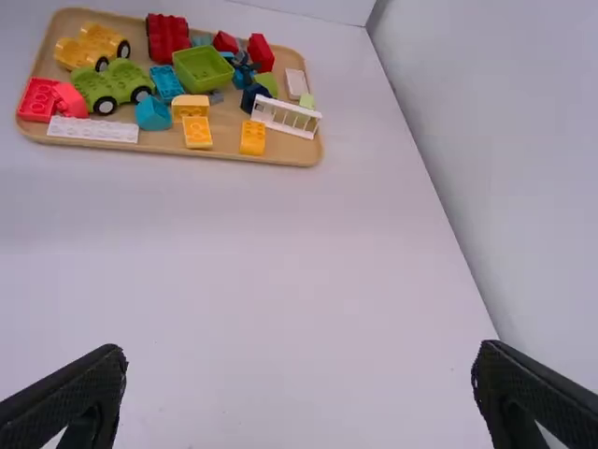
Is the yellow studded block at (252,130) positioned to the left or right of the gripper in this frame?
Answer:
For the yellow studded block at (252,130), it's left.
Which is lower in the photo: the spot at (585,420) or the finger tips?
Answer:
The spot at (585,420) is lower in the photo.
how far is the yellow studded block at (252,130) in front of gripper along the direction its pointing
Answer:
433 millimetres from the fingertips.
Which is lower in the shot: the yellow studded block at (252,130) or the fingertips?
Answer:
The fingertips are lower in the shot.
